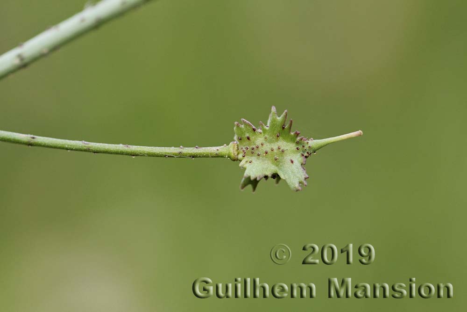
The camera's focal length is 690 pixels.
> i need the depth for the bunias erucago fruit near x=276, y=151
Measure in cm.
8.1 cm.
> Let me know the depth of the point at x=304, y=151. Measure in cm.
8.2 cm.
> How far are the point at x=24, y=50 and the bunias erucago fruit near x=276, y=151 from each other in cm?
3.1 cm.
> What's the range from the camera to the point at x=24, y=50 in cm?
7.8 cm.
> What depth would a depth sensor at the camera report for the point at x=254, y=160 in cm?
8.1 cm.
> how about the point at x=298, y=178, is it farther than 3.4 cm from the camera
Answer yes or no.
Yes.
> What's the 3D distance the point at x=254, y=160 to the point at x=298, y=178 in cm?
0.6 cm.
